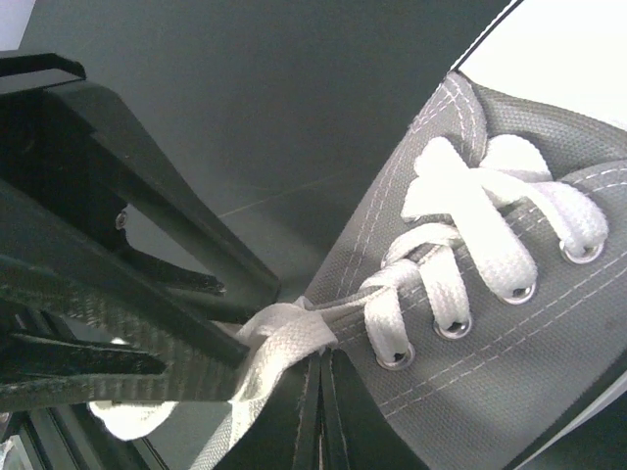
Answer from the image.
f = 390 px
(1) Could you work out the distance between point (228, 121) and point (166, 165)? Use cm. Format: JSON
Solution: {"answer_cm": 13}
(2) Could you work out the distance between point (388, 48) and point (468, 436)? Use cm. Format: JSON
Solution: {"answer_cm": 16}
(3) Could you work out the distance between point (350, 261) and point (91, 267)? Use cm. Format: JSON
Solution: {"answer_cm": 7}
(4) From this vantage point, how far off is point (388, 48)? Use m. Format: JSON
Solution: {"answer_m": 0.17}
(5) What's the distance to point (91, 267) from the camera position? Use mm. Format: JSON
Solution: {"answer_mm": 73}
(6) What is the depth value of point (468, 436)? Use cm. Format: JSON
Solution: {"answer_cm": 9}
